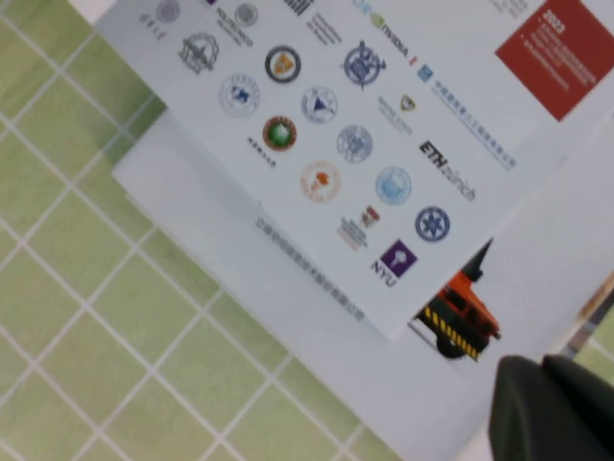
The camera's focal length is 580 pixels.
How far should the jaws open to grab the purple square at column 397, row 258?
Approximately 1.3 cm.

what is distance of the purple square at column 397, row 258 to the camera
Looks like 28.7 cm.

